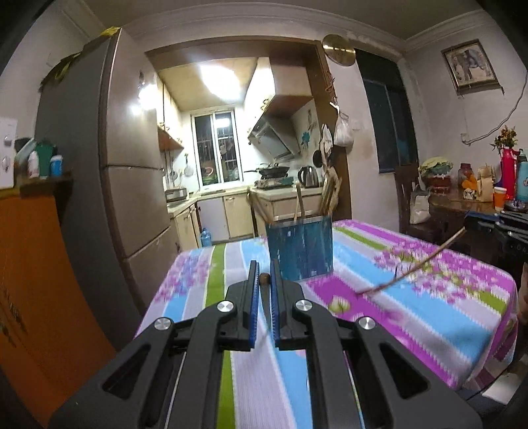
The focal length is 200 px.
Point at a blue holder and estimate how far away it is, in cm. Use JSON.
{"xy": [303, 245], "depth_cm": 41.7}
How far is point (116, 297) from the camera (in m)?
0.630
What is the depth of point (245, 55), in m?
1.328
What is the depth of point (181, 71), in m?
1.691
